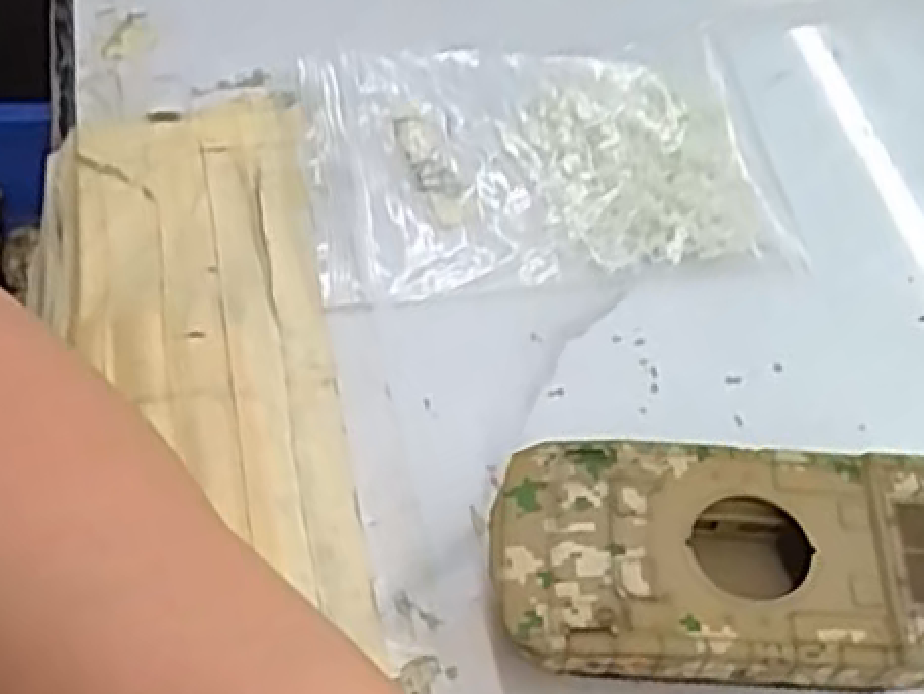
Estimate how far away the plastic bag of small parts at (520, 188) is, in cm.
31.9
